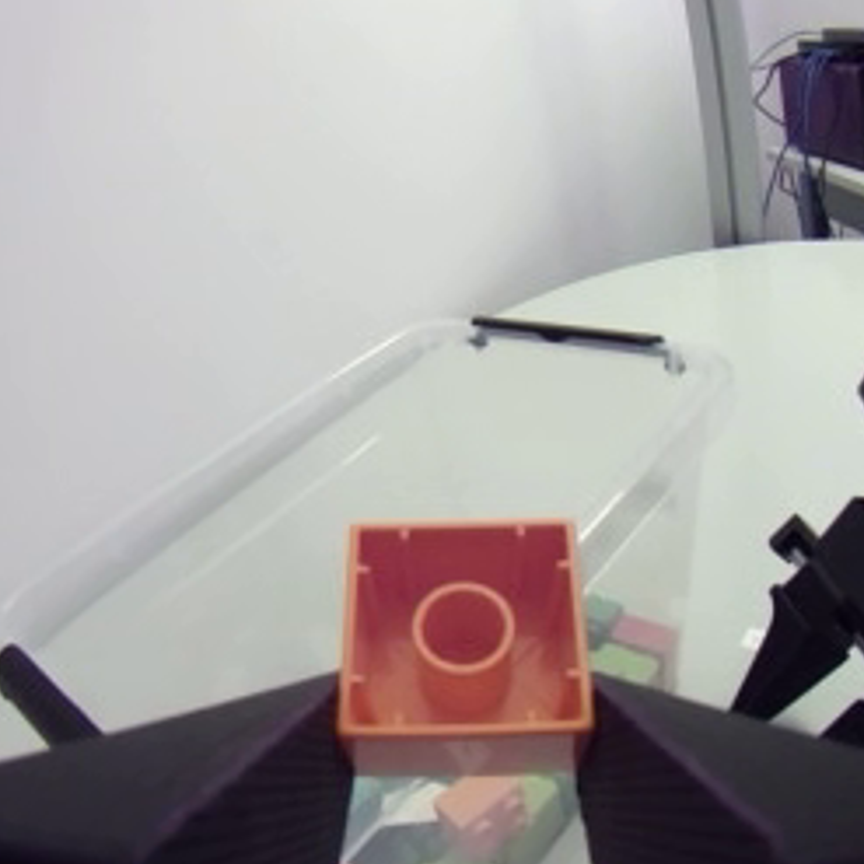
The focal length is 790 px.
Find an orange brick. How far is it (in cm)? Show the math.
Location: (466, 641)
Endpoints: (463, 522), (463, 767)
Apparent size = 767 − 522 = 245 px
True size ≈ 3.3 cm
Depth = focal length × true size / apparent size = 790 × 3.3 / 245 = 10.6 cm
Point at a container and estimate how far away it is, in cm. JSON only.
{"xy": [257, 487], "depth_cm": 35.8}
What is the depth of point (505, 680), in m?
0.097
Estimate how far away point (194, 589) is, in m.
0.335
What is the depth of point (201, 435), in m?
0.659
